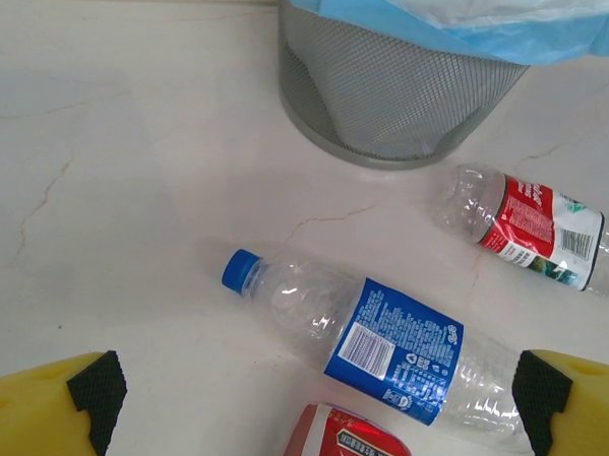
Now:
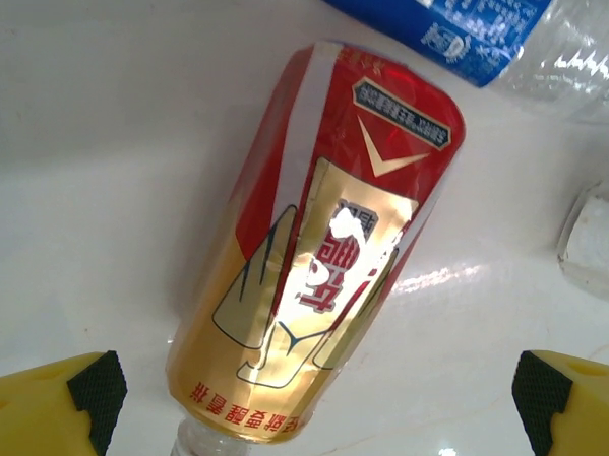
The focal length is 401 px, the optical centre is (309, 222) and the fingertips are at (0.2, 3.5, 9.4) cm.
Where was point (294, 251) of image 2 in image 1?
out of view
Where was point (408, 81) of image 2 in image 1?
[369, 430]
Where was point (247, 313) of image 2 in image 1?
out of view
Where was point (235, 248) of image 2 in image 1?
out of view
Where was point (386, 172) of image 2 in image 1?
out of view
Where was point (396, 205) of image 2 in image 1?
out of view
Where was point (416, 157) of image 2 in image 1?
out of view
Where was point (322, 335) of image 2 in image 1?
out of view
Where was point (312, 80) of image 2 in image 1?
[315, 429]
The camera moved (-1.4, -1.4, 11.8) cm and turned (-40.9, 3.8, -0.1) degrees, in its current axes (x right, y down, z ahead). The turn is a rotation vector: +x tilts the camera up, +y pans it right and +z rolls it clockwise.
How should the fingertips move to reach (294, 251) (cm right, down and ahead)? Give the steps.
In image 1: out of view, so can't triangulate
Depth ≈ 12.7 cm
Right of the camera = (x - centre x) · depth / focal length = (294 - 309) · 12.7 / 401 = -0.5 cm
Down from the camera = (y - centre y) · depth / focal length = (251 - 222) · 12.7 / 401 = 0.9 cm
Offset = (right, down, depth) - fingertips = (-0.5, 0.9, 12.7) - (0.2, 3.5, 9.4) = (-0.7, -2.6, 3.3) cm
If I closed now, would that point be between the fingertips? no
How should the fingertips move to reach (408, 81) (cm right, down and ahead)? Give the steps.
In image 1: (369, 430)
Lens distortion: small
With the camera's turn undone = (369, 430) rotated by (40.9, -3.8, 0.1) degrees = (337, 125)
Shift in x = 337 - 408 = -71 px
Pixels from centre = 337 - 309 = 28 px
Depth = (focal length · move right - pixels from centre · move ahead) / shift = (401 · (-1.4) - 28 · 11.8) / (-71) = (-561.4 - 330.4) / (-71) = -891.8 / (-71) = 12.6 cm
Right of the camera = (x - centre x) · depth / focal length = (408 - 309) · 12.6 / 401 = 3.1 cm
Down from the camera = (y - centre y) · depth / focal length = (81 - 222) · 12.6 / 401 = -4.4 cm
Offset = (right, down, depth) - fingertips = (3.1, -4.4, 12.6) - (0.2, 3.5, 9.4) = (2.9, -7.9, 3.2) cm
If I closed now, would that point be between the fingertips? no
